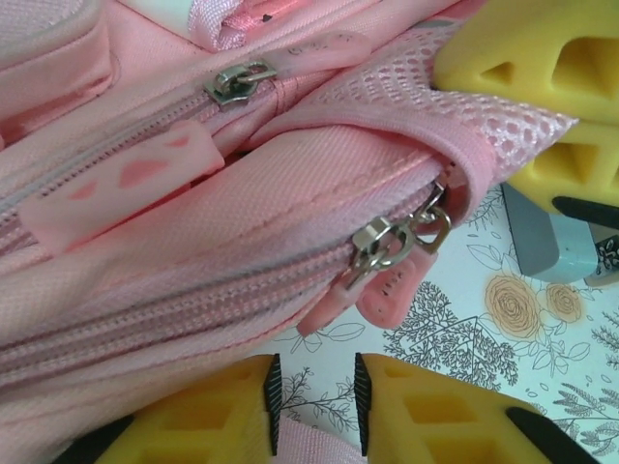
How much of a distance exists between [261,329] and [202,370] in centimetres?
1.2

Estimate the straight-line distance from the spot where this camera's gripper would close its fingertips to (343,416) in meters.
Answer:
0.10

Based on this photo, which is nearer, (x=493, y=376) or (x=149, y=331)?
(x=149, y=331)

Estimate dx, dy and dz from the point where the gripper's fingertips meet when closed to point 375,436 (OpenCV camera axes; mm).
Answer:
(11, 7, -18)

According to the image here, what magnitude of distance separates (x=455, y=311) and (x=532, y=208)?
0.09 m

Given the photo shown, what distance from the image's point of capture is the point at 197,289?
63 millimetres

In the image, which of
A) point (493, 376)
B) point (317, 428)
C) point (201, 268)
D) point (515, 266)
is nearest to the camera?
point (201, 268)

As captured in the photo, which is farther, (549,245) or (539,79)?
(549,245)

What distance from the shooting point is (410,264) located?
0.08 m

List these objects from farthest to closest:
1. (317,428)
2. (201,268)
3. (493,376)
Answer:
1. (493,376)
2. (317,428)
3. (201,268)

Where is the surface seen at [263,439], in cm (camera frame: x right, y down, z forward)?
(-1.0, 4.1, 7.5)

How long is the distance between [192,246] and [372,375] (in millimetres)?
45

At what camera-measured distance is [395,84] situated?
3.12 inches

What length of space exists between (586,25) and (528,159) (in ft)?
0.07

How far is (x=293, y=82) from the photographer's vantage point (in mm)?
94

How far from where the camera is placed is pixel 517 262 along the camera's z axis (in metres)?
0.24

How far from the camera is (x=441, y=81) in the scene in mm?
78

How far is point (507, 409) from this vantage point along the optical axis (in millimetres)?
63

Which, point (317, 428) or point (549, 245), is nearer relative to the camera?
point (317, 428)

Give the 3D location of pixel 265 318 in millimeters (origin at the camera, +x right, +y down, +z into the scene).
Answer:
(-8, 15, 68)

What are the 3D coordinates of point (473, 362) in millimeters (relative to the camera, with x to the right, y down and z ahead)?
(88, 71, 205)

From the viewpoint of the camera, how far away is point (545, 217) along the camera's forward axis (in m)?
0.23

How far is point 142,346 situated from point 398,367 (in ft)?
0.17

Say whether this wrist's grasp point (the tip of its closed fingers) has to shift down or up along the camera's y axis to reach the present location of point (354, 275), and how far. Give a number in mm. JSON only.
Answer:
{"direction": "up", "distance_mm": 26}

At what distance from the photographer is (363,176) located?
0.07m

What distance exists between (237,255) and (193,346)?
0.02m

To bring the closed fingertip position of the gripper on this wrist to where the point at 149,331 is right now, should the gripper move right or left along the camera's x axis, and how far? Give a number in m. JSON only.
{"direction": "left", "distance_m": 0.029}
